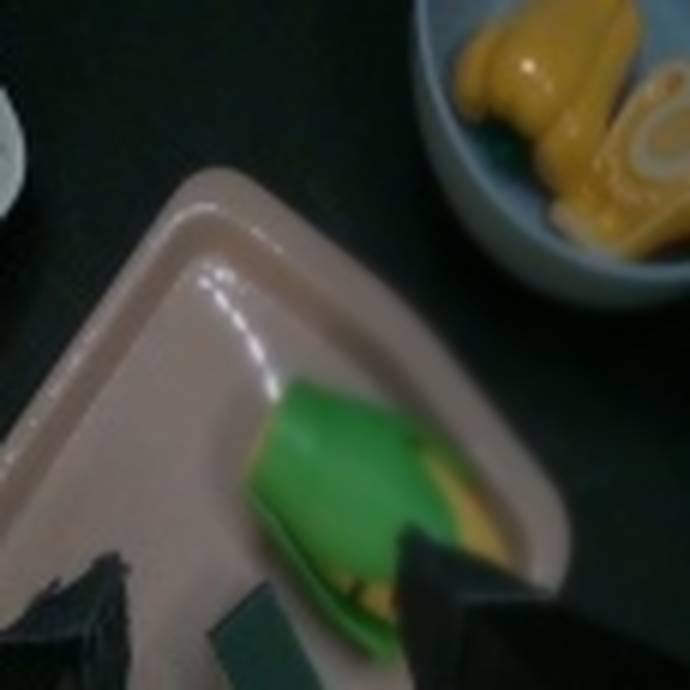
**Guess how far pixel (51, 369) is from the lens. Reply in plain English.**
Pixel (51, 369) lies at roughly 0.295 metres from the camera.

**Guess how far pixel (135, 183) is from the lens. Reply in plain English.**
Relative to the camera, pixel (135, 183) sits at a depth of 0.313 metres.

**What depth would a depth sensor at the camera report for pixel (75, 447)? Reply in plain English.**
Relative to the camera, pixel (75, 447) sits at a depth of 0.289 metres.

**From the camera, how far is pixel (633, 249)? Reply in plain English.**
The estimated depth of pixel (633, 249) from the camera is 0.286 metres.

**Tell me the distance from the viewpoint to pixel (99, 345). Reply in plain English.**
From the viewpoint of this photo, pixel (99, 345) is 0.289 metres away.

